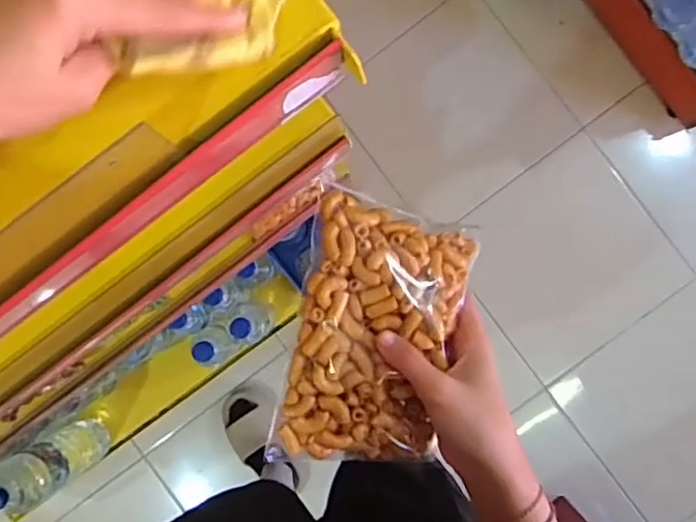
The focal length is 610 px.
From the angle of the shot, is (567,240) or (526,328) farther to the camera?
(526,328)

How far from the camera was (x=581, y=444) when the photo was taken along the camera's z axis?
1.383 m

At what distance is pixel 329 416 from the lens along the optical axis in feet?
1.305

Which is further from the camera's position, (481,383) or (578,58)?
(578,58)

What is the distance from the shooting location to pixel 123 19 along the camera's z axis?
25.3 centimetres

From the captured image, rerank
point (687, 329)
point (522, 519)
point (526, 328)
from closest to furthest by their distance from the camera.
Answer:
1. point (522, 519)
2. point (687, 329)
3. point (526, 328)

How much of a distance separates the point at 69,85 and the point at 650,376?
5.101 feet

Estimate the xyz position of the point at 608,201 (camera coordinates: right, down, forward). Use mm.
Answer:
(590, -135, 1408)

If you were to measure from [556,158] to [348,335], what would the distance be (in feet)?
3.923

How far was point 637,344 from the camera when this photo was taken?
1.494 m

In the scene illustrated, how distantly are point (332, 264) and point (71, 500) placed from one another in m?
1.306

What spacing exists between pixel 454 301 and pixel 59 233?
247 millimetres

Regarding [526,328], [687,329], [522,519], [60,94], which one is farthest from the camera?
[526,328]

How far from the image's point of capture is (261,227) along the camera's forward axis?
78.1cm

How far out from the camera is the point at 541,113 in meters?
1.433

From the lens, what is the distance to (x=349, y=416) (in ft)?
1.304

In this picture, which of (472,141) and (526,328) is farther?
(526,328)

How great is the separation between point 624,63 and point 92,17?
4.528 feet

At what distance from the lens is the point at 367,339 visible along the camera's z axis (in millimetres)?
398

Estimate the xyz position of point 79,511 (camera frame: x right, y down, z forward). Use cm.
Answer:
(-62.8, 58.5, 140.9)

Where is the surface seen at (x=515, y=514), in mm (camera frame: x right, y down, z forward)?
(103, 156, 380)

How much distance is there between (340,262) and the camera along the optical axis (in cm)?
39.3

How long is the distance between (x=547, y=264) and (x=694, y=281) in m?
0.340
